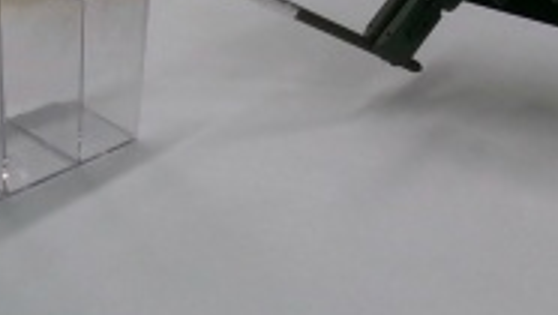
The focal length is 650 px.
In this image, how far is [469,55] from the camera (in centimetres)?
53.1

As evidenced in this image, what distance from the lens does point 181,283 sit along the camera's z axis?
0.803 feet

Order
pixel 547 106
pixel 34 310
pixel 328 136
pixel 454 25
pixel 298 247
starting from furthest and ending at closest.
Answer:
pixel 454 25
pixel 547 106
pixel 328 136
pixel 298 247
pixel 34 310

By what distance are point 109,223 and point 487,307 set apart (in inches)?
6.20

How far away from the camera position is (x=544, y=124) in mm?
440

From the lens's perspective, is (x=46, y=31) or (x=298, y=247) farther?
(x=298, y=247)

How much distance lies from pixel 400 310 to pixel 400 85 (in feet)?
0.755

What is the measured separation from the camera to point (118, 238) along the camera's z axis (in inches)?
10.23

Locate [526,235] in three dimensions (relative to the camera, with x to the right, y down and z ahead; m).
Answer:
(0.116, 0.037, 0.320)

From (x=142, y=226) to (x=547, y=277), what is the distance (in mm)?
176

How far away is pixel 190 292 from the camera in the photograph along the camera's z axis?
24.1 centimetres

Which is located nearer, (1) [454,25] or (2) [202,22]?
(2) [202,22]

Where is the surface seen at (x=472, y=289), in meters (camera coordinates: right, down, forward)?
(0.079, 0.055, 0.277)

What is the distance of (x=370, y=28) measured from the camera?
0.397m

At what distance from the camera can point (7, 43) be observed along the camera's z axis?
235 mm

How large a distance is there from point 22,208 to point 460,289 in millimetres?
186

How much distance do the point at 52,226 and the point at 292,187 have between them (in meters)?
0.117

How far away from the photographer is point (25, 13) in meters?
0.236

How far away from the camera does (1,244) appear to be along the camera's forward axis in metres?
0.242

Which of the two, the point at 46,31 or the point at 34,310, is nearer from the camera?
the point at 34,310

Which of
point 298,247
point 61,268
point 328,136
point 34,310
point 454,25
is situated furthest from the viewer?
point 454,25

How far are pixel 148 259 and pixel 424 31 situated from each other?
0.222 m

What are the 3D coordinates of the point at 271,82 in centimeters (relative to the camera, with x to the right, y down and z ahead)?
(-0.6, -4.8, 42.4)
